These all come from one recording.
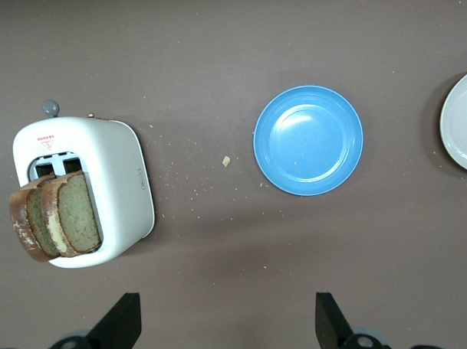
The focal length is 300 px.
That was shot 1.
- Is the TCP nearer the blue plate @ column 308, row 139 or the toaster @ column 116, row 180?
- closer: the toaster
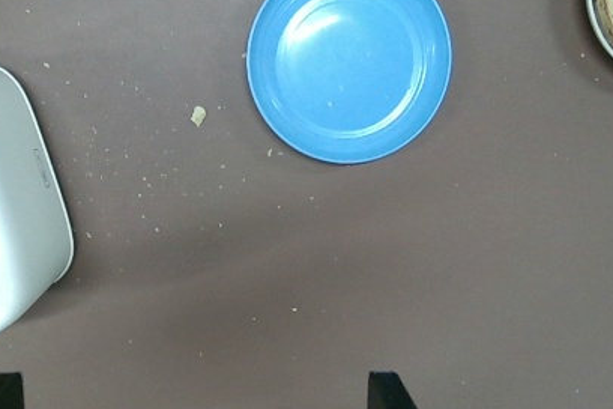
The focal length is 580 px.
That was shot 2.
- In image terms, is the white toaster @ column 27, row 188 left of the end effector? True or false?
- true
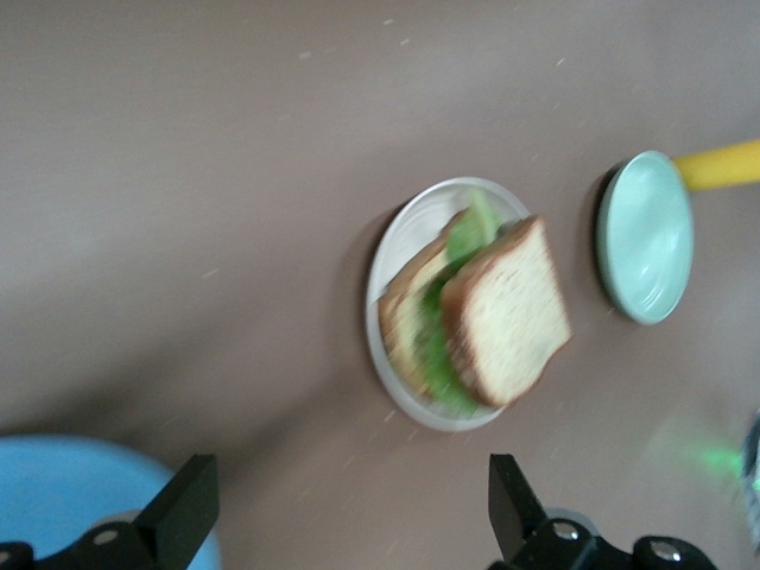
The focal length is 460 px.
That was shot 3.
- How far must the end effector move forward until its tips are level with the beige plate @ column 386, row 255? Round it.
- I'd say 18 cm.
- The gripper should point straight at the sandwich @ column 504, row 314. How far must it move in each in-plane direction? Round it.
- Needs 9 cm to the right and 3 cm up to point at the sandwich @ column 504, row 314.
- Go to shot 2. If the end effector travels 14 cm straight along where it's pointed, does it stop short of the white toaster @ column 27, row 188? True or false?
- true
